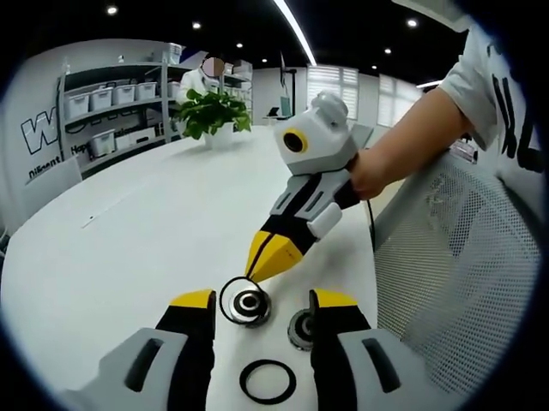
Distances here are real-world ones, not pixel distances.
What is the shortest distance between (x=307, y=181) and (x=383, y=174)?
0.099 metres

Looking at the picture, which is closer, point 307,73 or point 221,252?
point 221,252

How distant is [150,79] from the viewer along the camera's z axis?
1.727 m

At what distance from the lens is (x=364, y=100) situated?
13.137ft

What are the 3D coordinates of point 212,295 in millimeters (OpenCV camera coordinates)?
(-35, 52, 96)

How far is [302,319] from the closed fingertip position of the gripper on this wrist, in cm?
5.6

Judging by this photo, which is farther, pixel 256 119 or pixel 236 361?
pixel 256 119

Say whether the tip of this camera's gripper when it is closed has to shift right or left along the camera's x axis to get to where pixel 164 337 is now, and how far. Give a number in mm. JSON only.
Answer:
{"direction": "left", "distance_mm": 47}

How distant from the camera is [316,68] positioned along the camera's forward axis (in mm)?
4068

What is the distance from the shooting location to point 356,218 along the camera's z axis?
1.050ft

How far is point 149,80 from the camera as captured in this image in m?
1.732

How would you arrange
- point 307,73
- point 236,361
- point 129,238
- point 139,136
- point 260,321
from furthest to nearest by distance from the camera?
point 307,73 > point 139,136 > point 129,238 > point 260,321 > point 236,361

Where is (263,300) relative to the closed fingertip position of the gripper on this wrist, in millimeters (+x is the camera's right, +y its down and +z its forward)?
(-10, 30, 46)

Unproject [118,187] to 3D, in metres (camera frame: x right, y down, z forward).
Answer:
(-0.507, -0.071, 0.450)

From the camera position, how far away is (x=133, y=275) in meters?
0.187

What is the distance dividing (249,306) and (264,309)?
0.049 ft

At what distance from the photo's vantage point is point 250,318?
0.475 ft

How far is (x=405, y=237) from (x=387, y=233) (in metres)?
0.046

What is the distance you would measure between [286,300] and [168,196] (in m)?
0.359

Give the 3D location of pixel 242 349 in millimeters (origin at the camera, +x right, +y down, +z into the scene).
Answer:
(-26, 130, 130)

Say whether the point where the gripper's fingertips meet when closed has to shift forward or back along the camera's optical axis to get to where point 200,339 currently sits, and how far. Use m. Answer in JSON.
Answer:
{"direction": "back", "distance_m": 0.056}

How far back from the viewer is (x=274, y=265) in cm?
14.7

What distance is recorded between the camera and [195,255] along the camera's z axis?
23.4 centimetres

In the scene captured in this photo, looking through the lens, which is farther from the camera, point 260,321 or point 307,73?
point 307,73

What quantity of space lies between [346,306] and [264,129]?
5.305 feet

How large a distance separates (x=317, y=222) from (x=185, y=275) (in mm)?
173

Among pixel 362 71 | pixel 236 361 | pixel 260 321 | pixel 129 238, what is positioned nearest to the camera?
pixel 236 361
